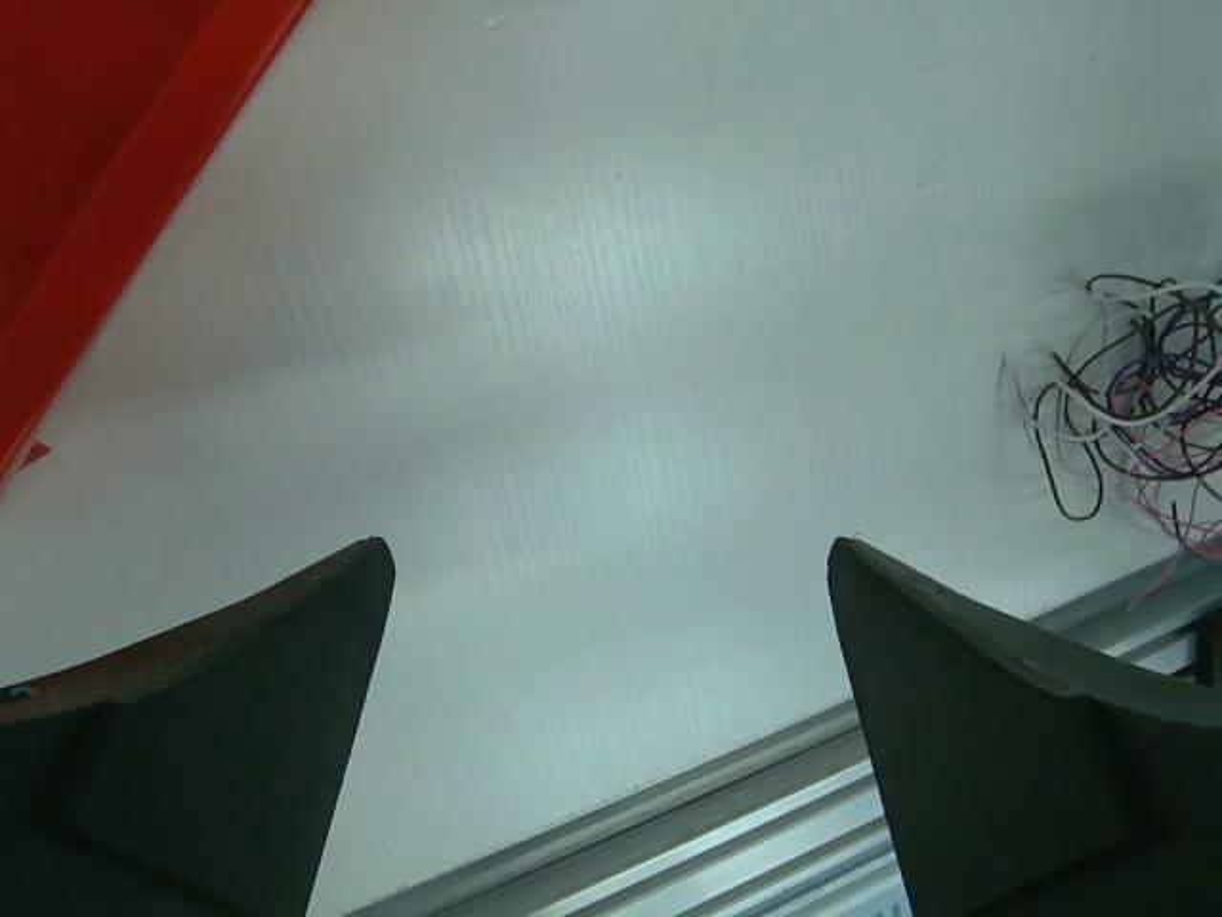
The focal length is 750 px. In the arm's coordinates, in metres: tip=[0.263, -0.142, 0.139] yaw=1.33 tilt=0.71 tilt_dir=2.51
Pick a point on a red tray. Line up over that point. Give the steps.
Red tray: pixel (121, 90)
Spot straight below the gripper: (498, 436)
Offset right in the picture ≈ -0.102 m
Offset up in the picture ≈ 0.105 m
Picture right, in the arm's axes = (cos(yaw), sin(yaw)) = (cos(1.33), sin(1.33)) = (0.238, 0.971)
Picture up, in the arm's axes = (-sin(yaw), cos(yaw)) = (-0.971, 0.238)
Move = offset right × picture right + offset up × picture up = -0.102 × (0.238, 0.971) + 0.105 × (-0.971, 0.238) = (-0.126, -0.074) m
New position = tip + move = (0.263, -0.142) + (-0.126, -0.074) = (0.137, -0.216) m
Distance to move = √((-0.126)² + (-0.074)²) = 0.146 m
Lined up before moving (within 0.02 m)? 0.146 ≥ 0.02, so no
